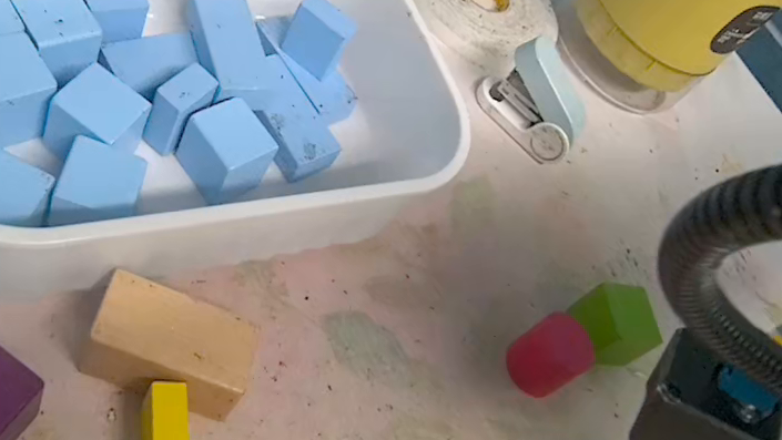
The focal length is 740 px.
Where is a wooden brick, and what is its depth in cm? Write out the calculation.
Position in the image: (160, 335)
Endpoints: (94, 318), (251, 374)
Span in the image = √((251 - 94)² + (374 - 318)²) = 167 px
Actual span ≈ 6.0 cm
Distance = focal length · actual span / span in the image = 740 · 6.0 / 167 = 26.6 cm
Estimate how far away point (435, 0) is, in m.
0.483
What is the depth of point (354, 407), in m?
0.322
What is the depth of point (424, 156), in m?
0.359
